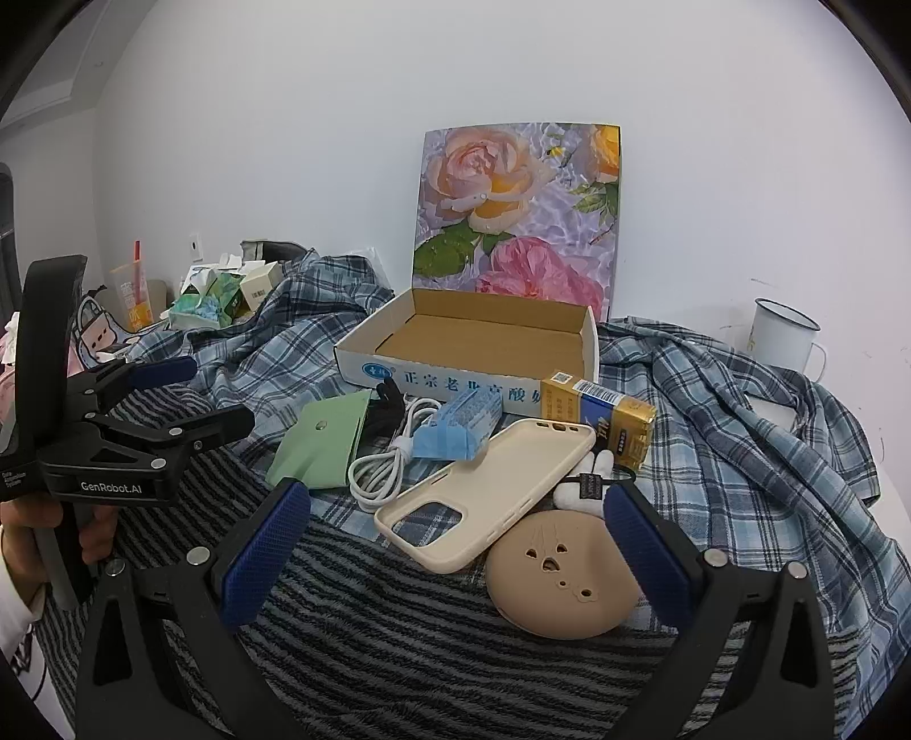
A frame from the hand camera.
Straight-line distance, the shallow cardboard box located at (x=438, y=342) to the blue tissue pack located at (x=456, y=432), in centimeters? 20.5 cm or so.
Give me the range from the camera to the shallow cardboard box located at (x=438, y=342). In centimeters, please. The depth is 41.2 cm.
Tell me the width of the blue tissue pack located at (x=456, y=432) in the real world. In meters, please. About 0.040 m across.
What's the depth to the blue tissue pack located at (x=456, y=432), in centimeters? The blue tissue pack located at (x=456, y=432) sits about 22.2 cm away.
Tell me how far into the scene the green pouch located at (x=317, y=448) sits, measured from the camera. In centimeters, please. Looks like 23.3 cm.
